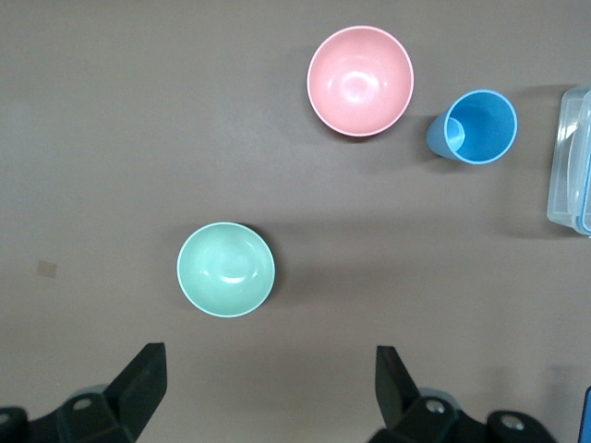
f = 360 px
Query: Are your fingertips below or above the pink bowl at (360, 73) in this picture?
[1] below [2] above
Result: 1
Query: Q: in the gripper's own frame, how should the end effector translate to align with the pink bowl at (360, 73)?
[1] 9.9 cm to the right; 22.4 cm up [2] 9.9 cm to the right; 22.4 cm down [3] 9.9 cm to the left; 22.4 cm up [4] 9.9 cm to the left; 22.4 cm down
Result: 1
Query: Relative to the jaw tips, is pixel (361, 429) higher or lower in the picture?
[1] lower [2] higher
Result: 1
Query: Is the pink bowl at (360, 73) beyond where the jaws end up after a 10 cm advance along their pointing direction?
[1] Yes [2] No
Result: 1
